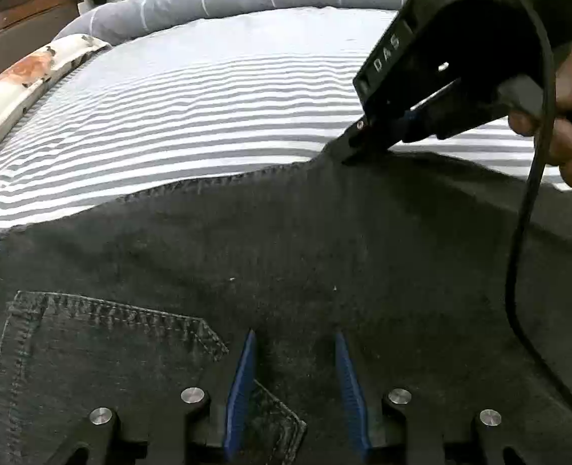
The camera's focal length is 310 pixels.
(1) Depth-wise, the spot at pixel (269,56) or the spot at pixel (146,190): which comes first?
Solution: spot at pixel (146,190)
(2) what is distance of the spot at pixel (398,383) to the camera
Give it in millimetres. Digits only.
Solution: 103
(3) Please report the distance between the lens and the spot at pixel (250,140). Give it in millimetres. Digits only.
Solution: 222
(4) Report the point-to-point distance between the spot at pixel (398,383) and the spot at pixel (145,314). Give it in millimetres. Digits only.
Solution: 108
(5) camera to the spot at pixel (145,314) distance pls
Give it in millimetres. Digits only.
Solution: 120
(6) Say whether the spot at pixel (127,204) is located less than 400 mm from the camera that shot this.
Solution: Yes
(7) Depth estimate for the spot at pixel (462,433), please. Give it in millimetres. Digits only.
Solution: 58
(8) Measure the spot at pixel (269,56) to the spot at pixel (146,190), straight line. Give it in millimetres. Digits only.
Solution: 301
